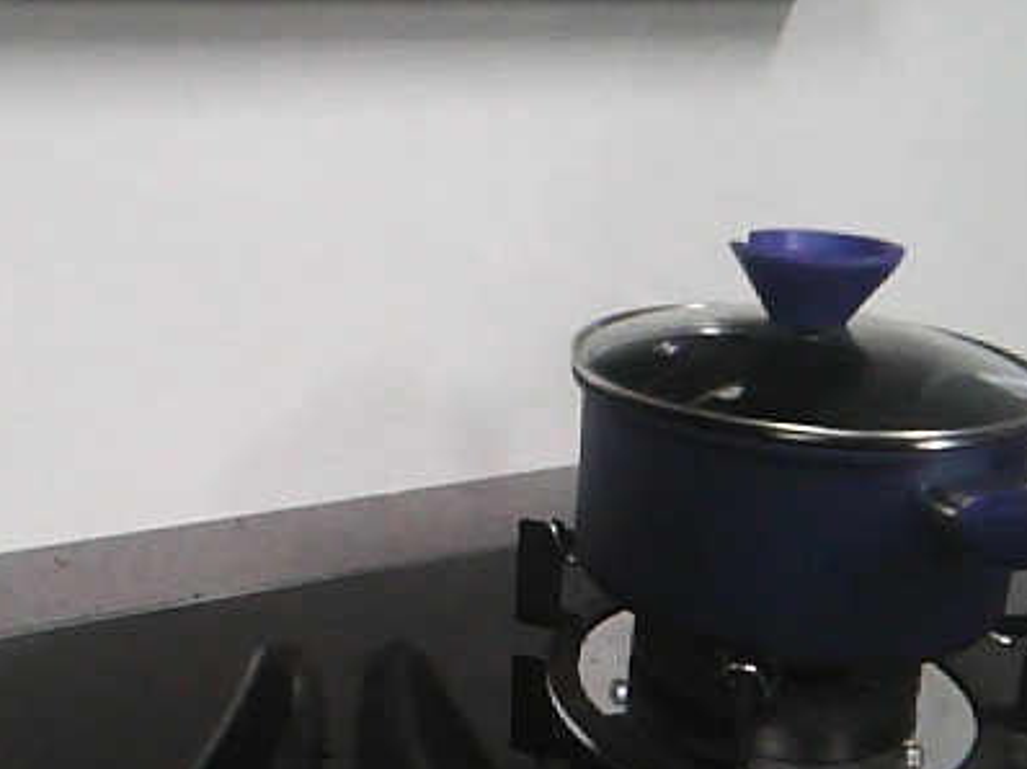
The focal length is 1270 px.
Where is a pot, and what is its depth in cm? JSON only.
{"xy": [803, 468], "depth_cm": 41.3}
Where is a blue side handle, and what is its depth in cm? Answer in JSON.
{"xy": [1017, 530], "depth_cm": 38.0}
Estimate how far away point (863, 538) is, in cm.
41.9
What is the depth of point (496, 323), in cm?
73.6
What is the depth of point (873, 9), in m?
0.77
